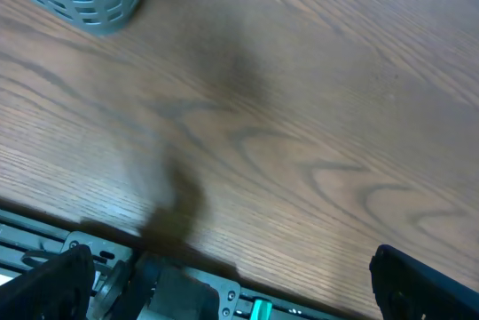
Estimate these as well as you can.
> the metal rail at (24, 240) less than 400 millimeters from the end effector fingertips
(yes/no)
yes
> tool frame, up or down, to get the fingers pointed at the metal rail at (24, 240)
down
